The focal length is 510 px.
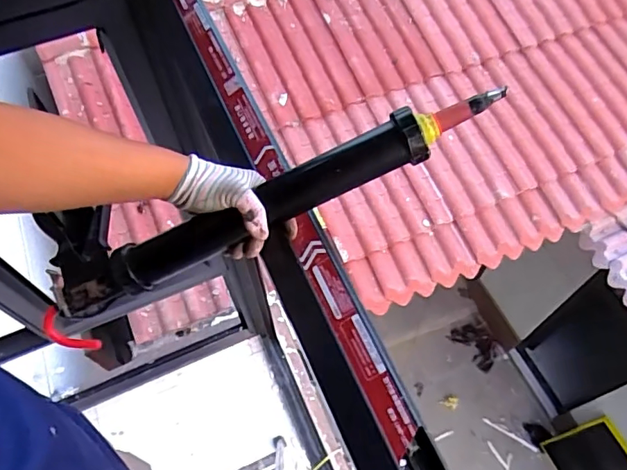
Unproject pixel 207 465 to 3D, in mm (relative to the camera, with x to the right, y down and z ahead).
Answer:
(-497, 1078, 2371)

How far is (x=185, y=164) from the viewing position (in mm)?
552

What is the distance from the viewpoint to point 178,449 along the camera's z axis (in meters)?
2.41

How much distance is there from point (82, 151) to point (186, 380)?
231.3 centimetres

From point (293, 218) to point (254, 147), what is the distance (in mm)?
151

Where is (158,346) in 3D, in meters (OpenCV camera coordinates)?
(-0.813, 0.588, 2.662)

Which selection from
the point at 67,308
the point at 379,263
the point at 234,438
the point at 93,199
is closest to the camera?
the point at 93,199

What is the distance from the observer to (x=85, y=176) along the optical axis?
46.7cm

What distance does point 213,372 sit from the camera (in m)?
2.59

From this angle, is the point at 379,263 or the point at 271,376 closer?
the point at 271,376

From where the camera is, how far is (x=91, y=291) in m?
0.63

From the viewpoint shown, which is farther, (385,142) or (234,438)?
(234,438)

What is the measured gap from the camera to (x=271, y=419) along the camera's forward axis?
8.140 ft

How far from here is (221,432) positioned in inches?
96.64

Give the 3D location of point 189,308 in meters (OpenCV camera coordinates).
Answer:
(-0.686, 0.410, 2.813)

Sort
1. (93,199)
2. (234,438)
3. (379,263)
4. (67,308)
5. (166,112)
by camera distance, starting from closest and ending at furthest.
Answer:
1. (93,199)
2. (67,308)
3. (166,112)
4. (234,438)
5. (379,263)

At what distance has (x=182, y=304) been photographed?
2855 millimetres

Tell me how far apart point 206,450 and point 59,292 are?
6.707ft

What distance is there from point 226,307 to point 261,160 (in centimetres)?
223.9

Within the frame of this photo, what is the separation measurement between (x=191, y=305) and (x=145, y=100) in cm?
183.3

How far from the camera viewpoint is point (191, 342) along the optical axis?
8.686 feet

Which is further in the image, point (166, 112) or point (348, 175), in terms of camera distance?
point (166, 112)

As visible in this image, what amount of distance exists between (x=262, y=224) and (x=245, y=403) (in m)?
2.16
